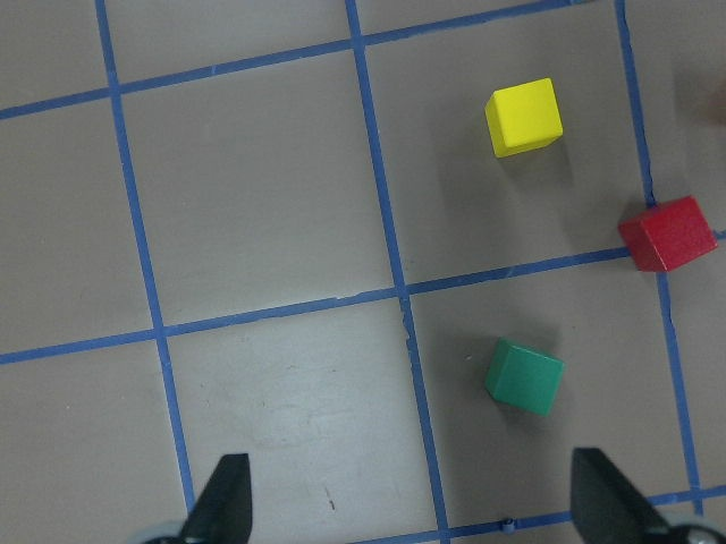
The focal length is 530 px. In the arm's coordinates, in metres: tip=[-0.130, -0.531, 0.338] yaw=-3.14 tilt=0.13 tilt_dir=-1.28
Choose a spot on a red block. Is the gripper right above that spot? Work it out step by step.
Red block: pixel (669, 235)
Going straight down, the gripper lands at: (396, 340)
Offset right in the image ≈ 0.227 m
Offset up in the image ≈ 0.091 m
Image right, in the arm's axes = (cos(yaw), sin(yaw)) = (cos(-3.14), sin(-3.14)) = (-1.000, -0.002)
Image up, in the arm's axes = (-sin(yaw), cos(yaw)) = (0.002, -1.000)
Move = offset right × image right + offset up × image up = 0.227 × (-1.000, -0.002) + 0.091 × (0.002, -1.000) = (-0.227, -0.091) m
New position = tip + move = (-0.130, -0.531) + (-0.227, -0.091) = (-0.357, -0.622) m
Length of the move = √((-0.227)² + (-0.091)²) = 0.245 m
Lined up (within 0.02 m)? 0.245 ≥ 0.02, so no
